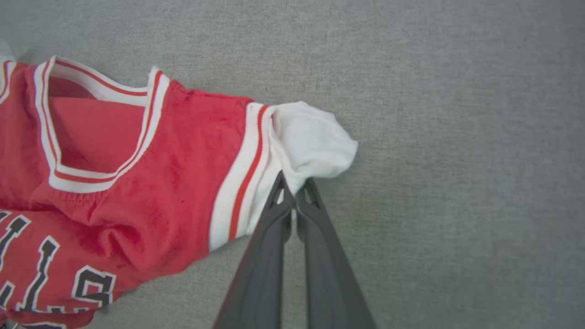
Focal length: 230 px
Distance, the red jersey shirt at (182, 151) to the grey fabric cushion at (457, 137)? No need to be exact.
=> Around 17 centimeters.
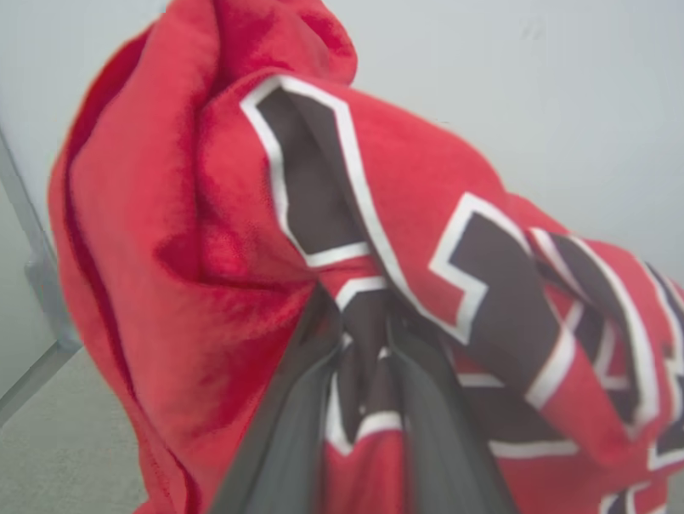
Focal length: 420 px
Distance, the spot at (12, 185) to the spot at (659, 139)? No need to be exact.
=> Around 91 centimeters.
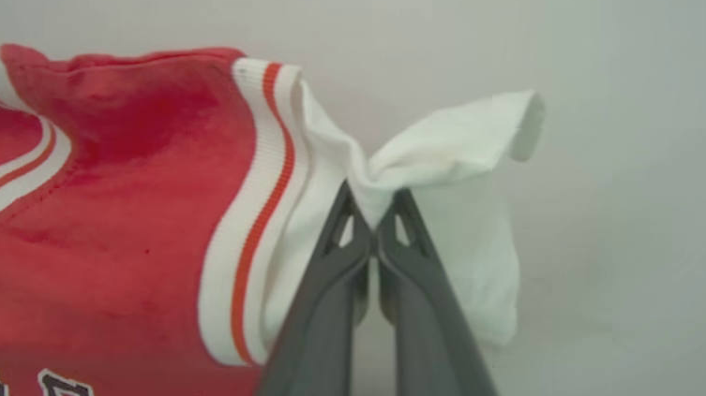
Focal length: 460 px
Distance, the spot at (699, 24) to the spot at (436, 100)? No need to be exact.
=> Around 13 centimeters.
